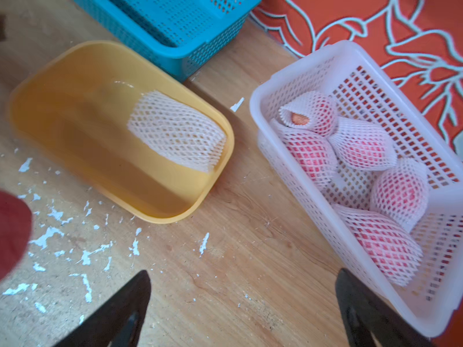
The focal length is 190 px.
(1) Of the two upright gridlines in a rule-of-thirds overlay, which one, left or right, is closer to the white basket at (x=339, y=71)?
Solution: right
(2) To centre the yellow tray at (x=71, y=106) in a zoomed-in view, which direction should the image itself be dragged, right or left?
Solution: right
